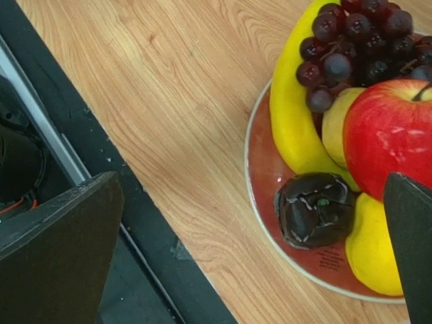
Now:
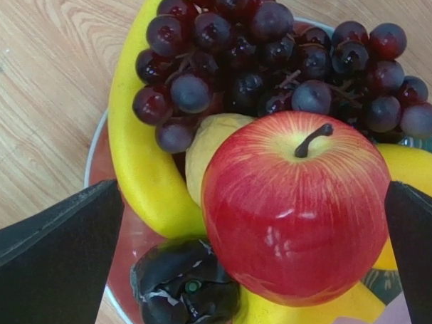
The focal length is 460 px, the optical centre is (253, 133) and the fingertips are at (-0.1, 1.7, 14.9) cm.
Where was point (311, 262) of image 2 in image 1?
[419, 160]
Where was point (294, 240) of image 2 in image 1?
[408, 145]
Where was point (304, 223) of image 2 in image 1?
[416, 135]
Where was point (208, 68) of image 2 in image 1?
[350, 54]
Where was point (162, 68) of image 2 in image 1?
[318, 50]
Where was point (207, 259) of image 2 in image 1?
[335, 184]
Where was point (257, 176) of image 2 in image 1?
[387, 105]
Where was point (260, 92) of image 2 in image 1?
[385, 74]
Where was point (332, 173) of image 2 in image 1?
out of view
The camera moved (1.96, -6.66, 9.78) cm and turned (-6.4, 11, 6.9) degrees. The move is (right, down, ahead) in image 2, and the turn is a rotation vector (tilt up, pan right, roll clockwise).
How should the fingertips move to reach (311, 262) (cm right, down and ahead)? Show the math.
In image 1: (419, 160)
Lens distortion: small
Corrected for the turn = (419, 160) rotated by (6.4, -11, -6.9) degrees = (324, 94)
Shift in y = 94 - 262 = -168 px
Pixels from centre = 94 - 133 = -39 px
Depth = (focal length * move down - pixels from centre * move ahead) / shift = (460 * (-6.66) - (-39) * 9.78) / (-168) = (-3063.6 - (-381.42)) / (-168) = -2682.18 / (-168) = 16.0 cm
Right of the camera = (x - centre x) * depth / focal length = (311 - 253) * 16.0 / 460 = 2.0 cm
Down from the camera = (y - centre y) * depth / focal length = (262 - 133) * 16.0 / 460 = 4.5 cm
Offset = (right, down, depth) - fingertips = (2.0, 4.5, 16.0) - (-0.1, 1.7, 14.9) = (2.1, 2.8, 1.1) cm
If I closed now, would that point be between the fingertips? no
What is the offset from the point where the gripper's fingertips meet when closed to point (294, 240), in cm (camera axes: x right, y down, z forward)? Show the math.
In image 1: (408, 145)
Lens distortion: small
Corrected for the turn = (408, 145) rotated by (6.4, -11, -6.9) degrees = (312, 81)
Shift in y = 81 - 240 = -159 px
Pixels from centre = 81 - 133 = -52 px
Depth = (focal length * move down - pixels from centre * move ahead) / shift = (460 * (-6.66) - (-52) * 9.78) / (-159) = (-3063.6 - (-508.56)) / (-159) = -2555.04 / (-159) = 16.1 cm
Right of the camera = (x - centre x) * depth / focal length = (294 - 253) * 16.1 / 460 = 1.4 cm
Down from the camera = (y - centre y) * depth / focal length = (240 - 133) * 16.1 / 460 = 3.7 cm
Offset = (right, down, depth) - fingertips = (1.4, 3.7, 16.1) - (-0.1, 1.7, 14.9) = (1.5, 2.0, 1.2) cm
If I closed now, would that point be between the fingertips? no
